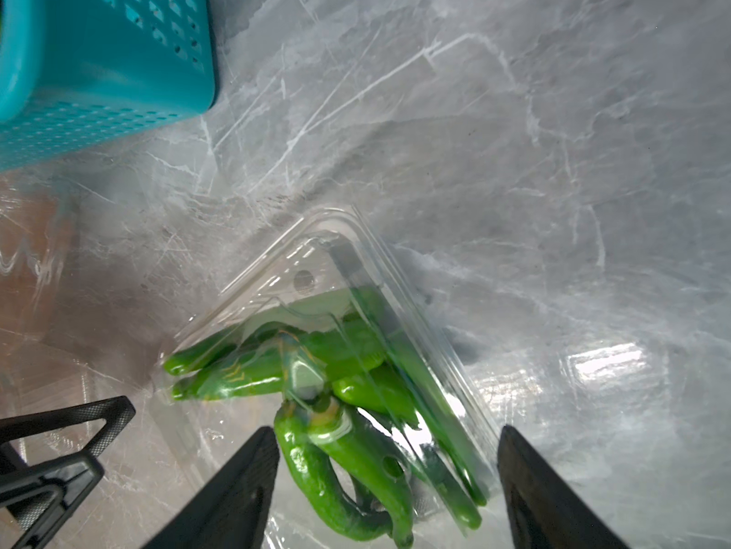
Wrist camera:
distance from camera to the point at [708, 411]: 12.5 cm
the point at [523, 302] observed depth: 14.9 cm
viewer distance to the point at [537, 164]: 13.9 cm
